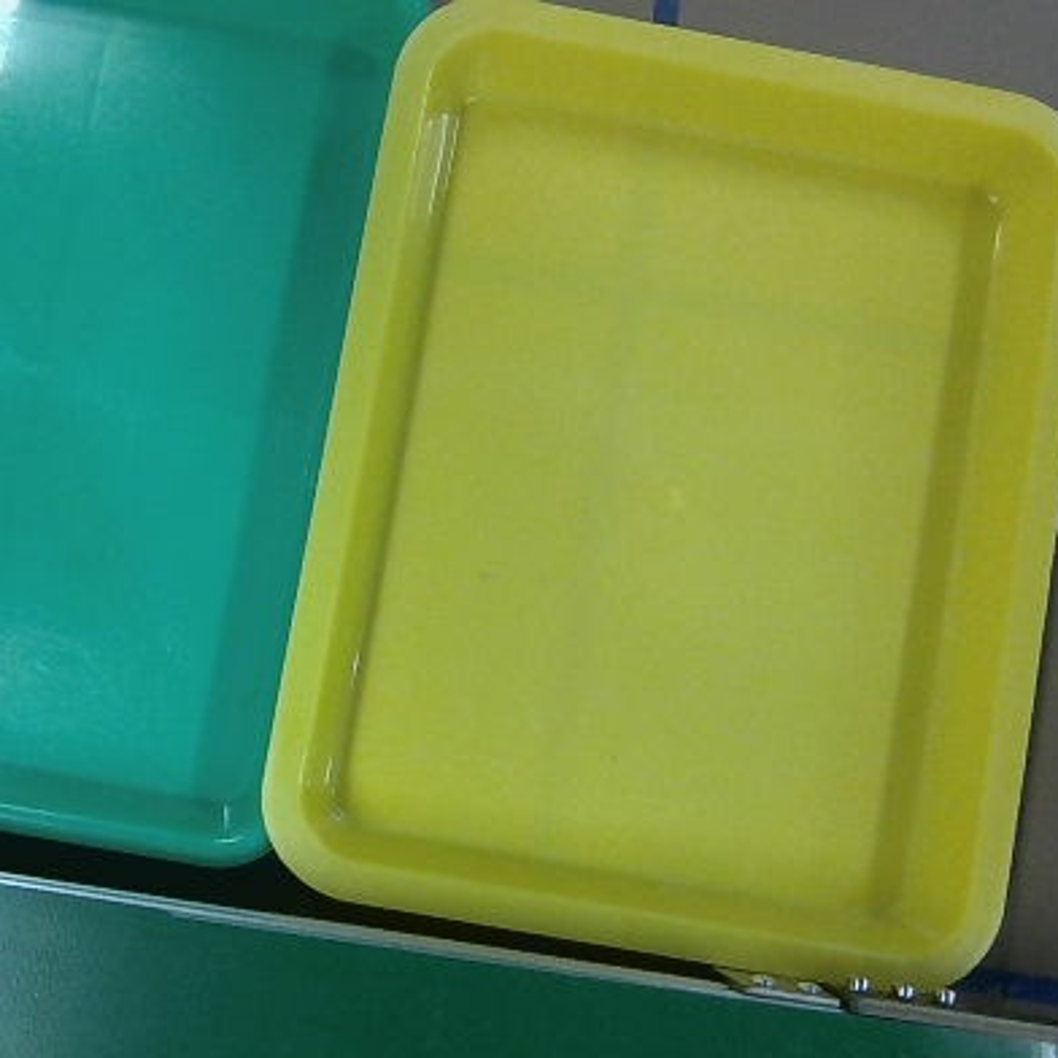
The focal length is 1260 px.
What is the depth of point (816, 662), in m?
0.47
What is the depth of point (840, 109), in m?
0.46
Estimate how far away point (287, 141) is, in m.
0.48
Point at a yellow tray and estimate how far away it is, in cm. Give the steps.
Pixel: (662, 649)
Edge pixels: (331, 432), (1052, 555)
Size in the image = √((1052 − 331)² + (555 − 432)²) = 731 px
Actual size ≈ 25.9 cm
Distance from the camera = focal length × actual size / size in the image = 1260 × 25.9 / 731 = 44.6 cm
